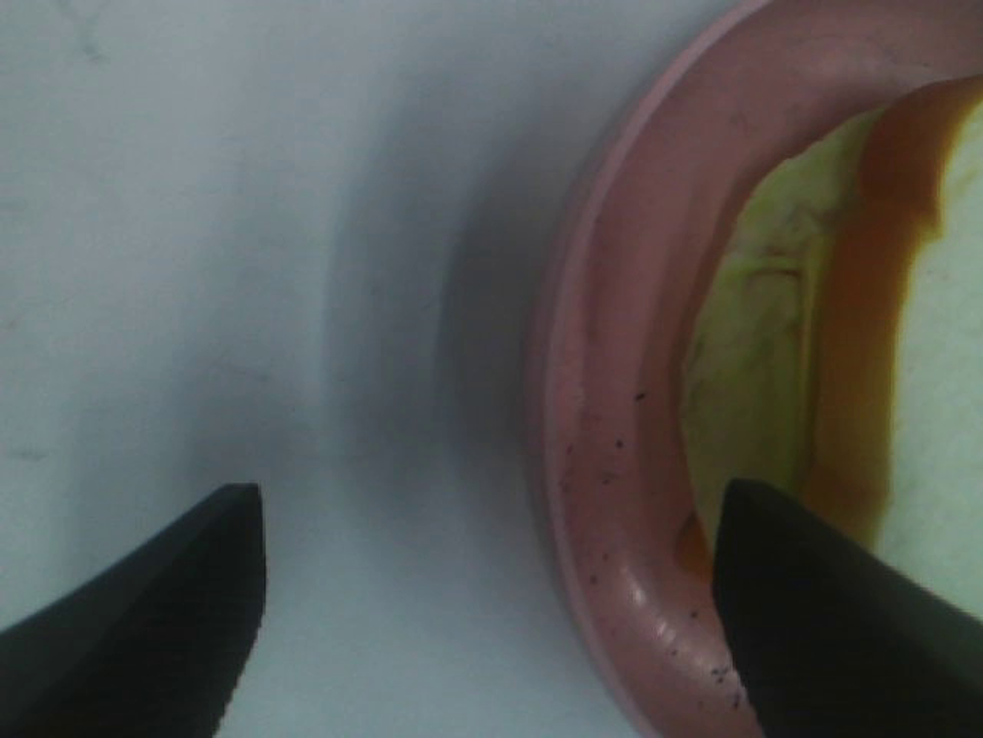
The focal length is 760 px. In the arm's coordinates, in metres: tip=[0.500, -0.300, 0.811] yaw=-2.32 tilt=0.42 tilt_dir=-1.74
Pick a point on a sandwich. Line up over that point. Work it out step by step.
Sandwich: pixel (860, 275)
Spot straight below the gripper: (397, 443)
Offset right in the image ≈ 0.086 m
Offset up in the image ≈ 0.040 m
Image right, in the arm's axes = (cos(yaw), sin(yaw)) = (cos(-2.32), sin(-2.32)) = (-0.681, -0.732)
Image up, in the arm's axes = (-sin(yaw), cos(yaw)) = (0.732, -0.681)
Move = offset right × image right + offset up × image up = 0.086 × (-0.681, -0.732) + 0.040 × (0.732, -0.681) = (-0.029, -0.090) m
New position = tip + move = (0.500, -0.300) + (-0.029, -0.090) = (0.471, -0.390) m
Length of the move = √((-0.029)² + (-0.090)²) = 0.095 m
Already lined up (within 0.02 m)? 0.095 ≥ 0.02, so no
